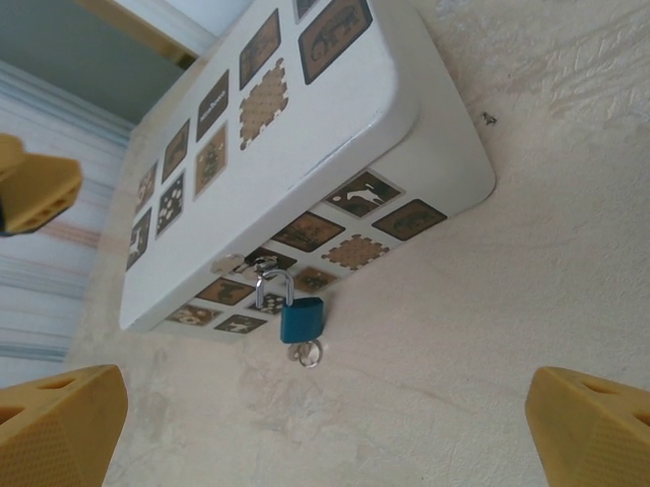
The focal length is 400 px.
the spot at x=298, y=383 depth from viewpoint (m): 0.248
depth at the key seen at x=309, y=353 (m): 0.249
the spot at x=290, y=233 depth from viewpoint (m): 0.193
